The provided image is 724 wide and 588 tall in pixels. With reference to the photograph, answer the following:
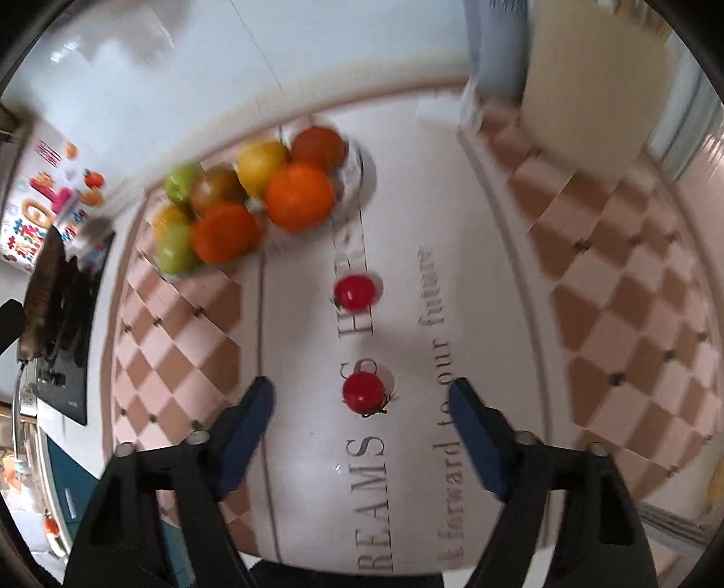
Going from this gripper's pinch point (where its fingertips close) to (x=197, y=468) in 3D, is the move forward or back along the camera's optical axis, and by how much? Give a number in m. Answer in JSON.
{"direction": "back", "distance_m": 0.071}

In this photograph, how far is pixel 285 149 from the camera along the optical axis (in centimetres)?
24.1

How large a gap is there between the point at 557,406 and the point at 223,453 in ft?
0.704

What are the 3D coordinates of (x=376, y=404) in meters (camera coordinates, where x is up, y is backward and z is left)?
(-0.065, -0.179, -0.011)

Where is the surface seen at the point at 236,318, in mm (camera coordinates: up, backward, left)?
(-10, -252, 119)

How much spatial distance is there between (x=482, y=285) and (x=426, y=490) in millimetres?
163

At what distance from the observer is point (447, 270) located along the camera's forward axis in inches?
8.52

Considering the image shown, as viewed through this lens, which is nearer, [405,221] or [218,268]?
[405,221]

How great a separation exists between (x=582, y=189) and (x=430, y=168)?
171mm

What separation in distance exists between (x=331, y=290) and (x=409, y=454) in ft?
0.480

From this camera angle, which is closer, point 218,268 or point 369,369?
point 369,369

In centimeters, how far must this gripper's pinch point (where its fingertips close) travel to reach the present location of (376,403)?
5.7

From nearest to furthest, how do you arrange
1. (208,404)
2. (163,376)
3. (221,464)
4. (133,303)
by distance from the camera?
(221,464)
(208,404)
(163,376)
(133,303)

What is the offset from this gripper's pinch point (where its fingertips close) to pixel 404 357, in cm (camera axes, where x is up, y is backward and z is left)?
(0.0, -7.5, -3.2)

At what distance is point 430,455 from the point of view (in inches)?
6.97

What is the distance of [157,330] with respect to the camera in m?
0.279

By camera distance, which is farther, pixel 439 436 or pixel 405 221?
pixel 405 221

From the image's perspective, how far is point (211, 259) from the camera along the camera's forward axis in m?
0.229

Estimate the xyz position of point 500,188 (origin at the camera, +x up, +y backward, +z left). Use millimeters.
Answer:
(115, -227, -135)

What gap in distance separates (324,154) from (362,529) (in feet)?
1.057

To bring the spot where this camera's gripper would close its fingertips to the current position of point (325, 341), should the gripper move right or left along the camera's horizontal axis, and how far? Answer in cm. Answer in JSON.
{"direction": "left", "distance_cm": 2.9}

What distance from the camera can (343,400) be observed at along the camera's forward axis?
205mm

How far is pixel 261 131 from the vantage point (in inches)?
13.82

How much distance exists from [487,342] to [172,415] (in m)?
0.316

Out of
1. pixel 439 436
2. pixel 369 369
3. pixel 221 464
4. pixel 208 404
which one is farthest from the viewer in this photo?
pixel 208 404

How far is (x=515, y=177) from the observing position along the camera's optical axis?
8.95 inches

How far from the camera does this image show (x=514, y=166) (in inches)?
9.11
